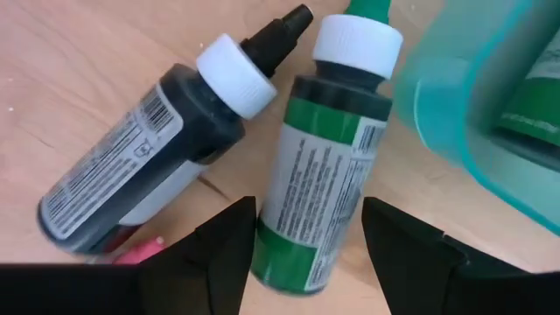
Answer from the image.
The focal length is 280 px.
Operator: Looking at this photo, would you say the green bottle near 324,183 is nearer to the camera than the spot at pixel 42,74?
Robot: yes
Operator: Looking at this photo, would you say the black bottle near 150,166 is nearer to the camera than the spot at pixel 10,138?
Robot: yes
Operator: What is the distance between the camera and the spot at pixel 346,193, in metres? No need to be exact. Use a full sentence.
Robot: In this image, the depth of the spot at pixel 346,193 is roughly 0.09 m.
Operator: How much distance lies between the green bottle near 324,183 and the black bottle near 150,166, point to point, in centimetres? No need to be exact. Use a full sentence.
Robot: As the crow flies, the green bottle near 324,183 to the black bottle near 150,166 is 6 cm.
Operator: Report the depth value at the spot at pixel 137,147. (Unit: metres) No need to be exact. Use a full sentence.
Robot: Along the camera's viewing axis, the spot at pixel 137,147 is 0.09 m out.
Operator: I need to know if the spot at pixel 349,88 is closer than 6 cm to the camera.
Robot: no
